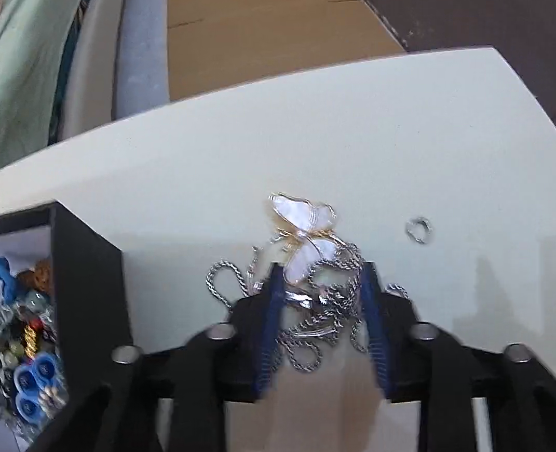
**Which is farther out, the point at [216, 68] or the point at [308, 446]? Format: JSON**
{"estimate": "point at [216, 68]"}

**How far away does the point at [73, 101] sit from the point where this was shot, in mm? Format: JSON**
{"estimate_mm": 404}

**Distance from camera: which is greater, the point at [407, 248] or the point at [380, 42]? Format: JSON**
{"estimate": "point at [380, 42]"}

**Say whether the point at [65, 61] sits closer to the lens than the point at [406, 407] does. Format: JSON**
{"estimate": false}

